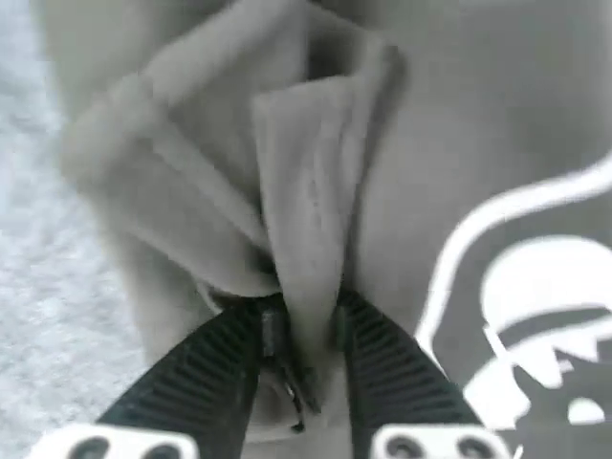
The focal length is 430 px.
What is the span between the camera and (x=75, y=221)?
0.122 meters

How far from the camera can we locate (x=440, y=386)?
0.297ft

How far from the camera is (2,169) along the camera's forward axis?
11.2 cm

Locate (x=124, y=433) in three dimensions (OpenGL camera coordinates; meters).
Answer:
(-0.032, -0.034, -0.073)

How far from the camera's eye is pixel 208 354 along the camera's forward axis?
98 mm

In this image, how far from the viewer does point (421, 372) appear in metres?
0.094

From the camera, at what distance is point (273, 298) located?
4.91 inches

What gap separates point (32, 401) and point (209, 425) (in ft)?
0.346

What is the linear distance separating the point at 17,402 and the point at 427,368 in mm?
141

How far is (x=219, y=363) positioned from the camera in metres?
0.096

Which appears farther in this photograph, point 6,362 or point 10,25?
point 6,362

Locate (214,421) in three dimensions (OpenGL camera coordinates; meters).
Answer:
(-0.019, -0.036, -0.082)

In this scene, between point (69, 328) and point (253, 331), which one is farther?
point (69, 328)

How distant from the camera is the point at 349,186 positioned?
11.3 cm

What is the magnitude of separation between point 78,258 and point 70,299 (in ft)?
0.050

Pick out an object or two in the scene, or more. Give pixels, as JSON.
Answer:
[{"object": "olive shirt", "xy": [458, 124]}]

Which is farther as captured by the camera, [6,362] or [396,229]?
[6,362]
